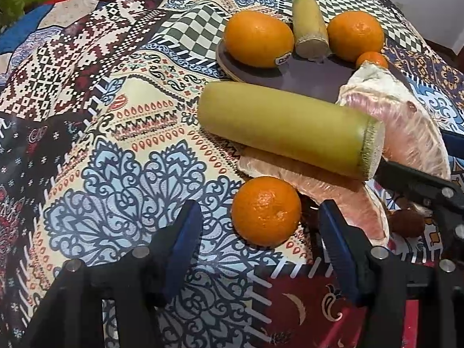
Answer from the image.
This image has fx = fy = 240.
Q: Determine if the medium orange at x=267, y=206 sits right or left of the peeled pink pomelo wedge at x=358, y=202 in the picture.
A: Left.
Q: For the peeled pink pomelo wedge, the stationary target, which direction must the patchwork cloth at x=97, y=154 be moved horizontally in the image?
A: Right.
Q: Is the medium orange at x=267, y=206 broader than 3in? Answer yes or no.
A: No.
